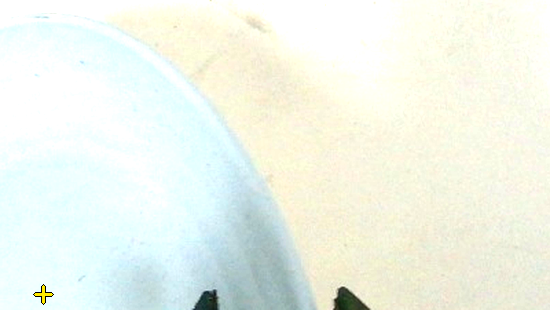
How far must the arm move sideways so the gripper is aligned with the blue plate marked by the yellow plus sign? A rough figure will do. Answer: left: 2 in
